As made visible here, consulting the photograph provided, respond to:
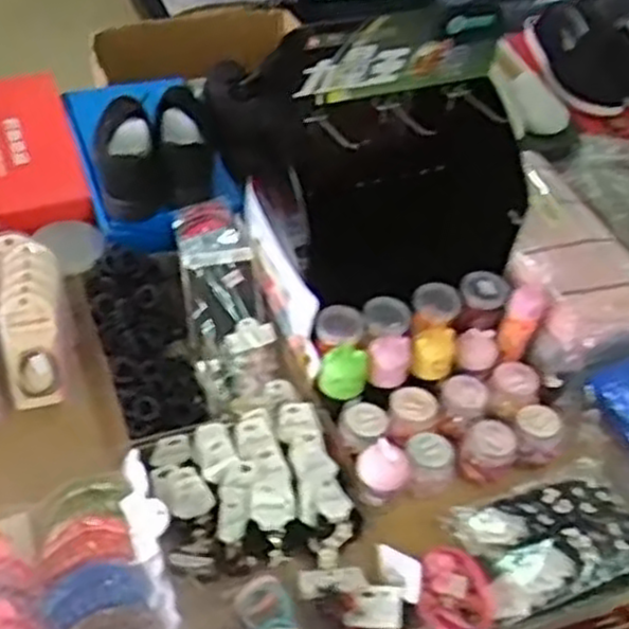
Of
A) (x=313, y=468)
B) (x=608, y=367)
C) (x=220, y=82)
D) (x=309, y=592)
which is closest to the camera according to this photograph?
(x=309, y=592)

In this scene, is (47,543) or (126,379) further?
(126,379)

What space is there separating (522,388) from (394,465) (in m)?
0.241

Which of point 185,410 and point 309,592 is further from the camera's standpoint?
point 185,410

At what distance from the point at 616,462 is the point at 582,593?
201mm

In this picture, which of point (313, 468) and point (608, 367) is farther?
point (608, 367)

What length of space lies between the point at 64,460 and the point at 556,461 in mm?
591

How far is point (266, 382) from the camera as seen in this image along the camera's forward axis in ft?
3.204

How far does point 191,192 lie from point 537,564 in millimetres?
631

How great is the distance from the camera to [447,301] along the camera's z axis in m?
1.047

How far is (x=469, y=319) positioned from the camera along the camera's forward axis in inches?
42.22

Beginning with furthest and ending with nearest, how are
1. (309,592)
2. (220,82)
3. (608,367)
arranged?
(220,82), (608,367), (309,592)

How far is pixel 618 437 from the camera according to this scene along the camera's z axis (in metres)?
1.010

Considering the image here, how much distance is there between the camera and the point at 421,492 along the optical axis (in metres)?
0.926

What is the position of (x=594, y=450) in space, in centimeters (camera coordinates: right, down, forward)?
(35.0, 17.1, 102.3)

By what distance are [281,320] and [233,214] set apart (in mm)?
181

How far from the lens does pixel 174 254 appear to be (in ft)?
3.426

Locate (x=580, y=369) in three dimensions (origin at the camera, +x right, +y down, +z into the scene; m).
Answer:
(0.333, 0.069, 1.028)

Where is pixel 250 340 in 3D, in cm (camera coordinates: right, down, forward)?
(-8.0, 3.2, 98.9)

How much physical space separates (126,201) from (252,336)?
0.868 feet

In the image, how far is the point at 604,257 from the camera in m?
1.116

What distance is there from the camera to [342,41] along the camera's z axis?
899mm

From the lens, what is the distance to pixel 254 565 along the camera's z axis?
0.837 m
